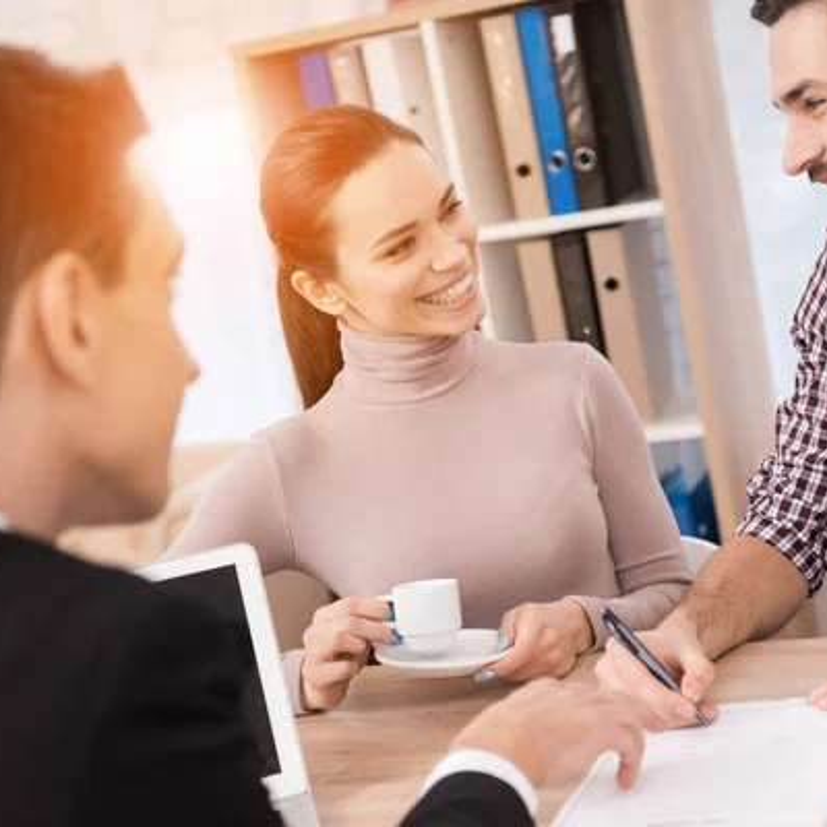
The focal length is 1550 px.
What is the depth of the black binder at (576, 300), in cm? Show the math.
Edge pixels: (571, 231), (592, 347)
Physical span ≈ 21.0 cm
Span in the image = √((592 - 571)² + (347 - 231)²) = 118 px
Distance = focal length · physical span / span in the image = 1550 · 21.0 / 118 = 275.8 cm
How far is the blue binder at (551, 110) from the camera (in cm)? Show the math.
Edge pixels: (529, 9), (565, 214)
Physical span ≈ 36.3 cm
Span in the image = √((565 - 529)² + (214 - 9)²) = 208 px
Distance = focal length · physical span / span in the image = 1550 · 36.3 / 208 = 270.5 cm
